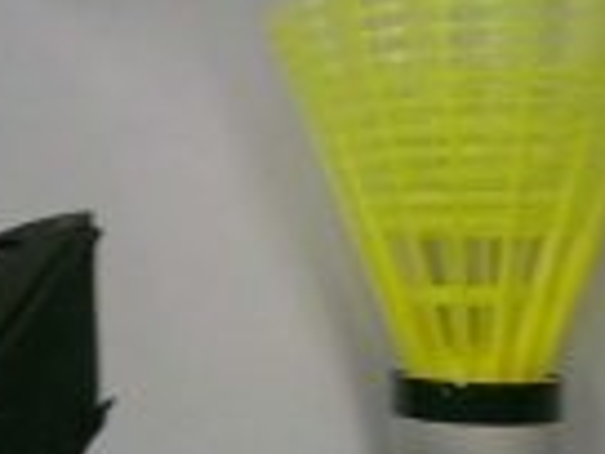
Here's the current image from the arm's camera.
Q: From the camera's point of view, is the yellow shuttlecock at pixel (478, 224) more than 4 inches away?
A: Yes.
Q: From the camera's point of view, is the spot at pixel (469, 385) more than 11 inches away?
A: No.
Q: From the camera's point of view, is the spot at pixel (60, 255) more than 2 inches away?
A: Yes.
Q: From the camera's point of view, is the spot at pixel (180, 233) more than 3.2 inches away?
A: Yes.
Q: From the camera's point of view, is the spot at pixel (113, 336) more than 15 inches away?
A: No.
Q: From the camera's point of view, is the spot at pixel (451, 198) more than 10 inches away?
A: No.
